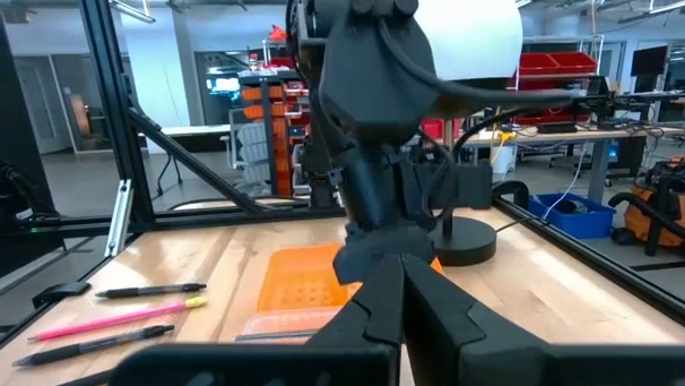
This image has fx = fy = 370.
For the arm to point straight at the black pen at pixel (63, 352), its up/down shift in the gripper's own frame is 20.8 centimetres down.
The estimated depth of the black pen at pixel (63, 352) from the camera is 36.1 centimetres.
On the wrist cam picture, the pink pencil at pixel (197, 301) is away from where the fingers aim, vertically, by 21.1 centimetres down.
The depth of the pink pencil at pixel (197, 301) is 44.7 centimetres.
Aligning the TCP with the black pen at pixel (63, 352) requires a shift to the left.
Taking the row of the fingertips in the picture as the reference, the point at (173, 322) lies below it.
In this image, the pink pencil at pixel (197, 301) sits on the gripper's left.
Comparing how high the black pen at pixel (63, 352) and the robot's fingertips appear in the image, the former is lower.
